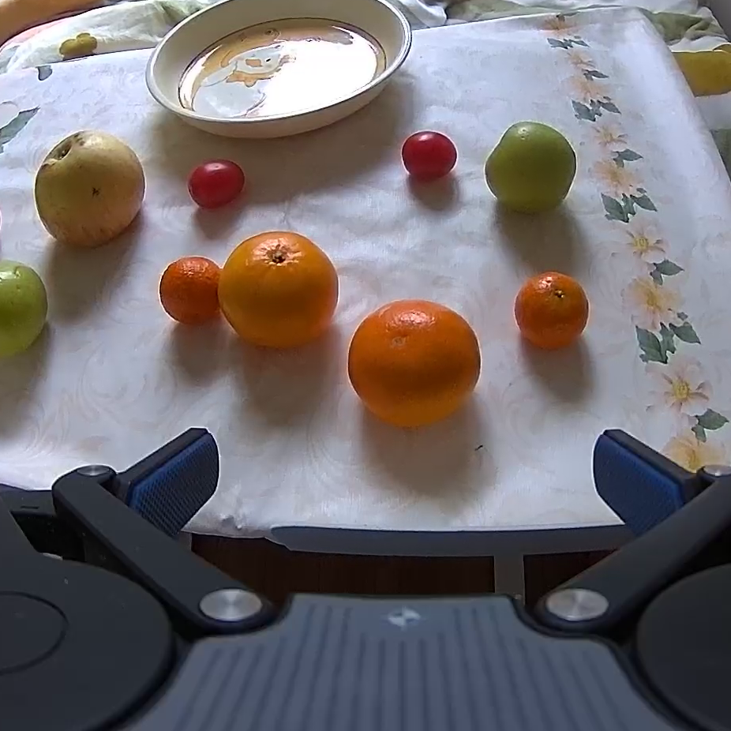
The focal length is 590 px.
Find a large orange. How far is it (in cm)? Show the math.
Location: (413, 353)
Edge pixels: (348, 363), (480, 363)
Size in the image = 480 - 348 = 132 px
True size ≈ 5.6 cm
Depth = focal length · true size / size in the image = 590 · 5.6 / 132 = 25.0 cm
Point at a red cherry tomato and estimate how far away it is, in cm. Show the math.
Location: (430, 153)
Edge pixels: (402, 155), (456, 155)
Size in the image = 456 - 402 = 54 px
True size ≈ 3.2 cm
Depth = focal length · true size / size in the image = 590 · 3.2 / 54 = 35.0 cm
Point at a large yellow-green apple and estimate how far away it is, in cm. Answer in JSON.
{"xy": [88, 185], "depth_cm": 29.1}
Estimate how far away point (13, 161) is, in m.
0.377
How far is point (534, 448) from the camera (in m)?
0.256
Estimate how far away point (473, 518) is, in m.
0.237
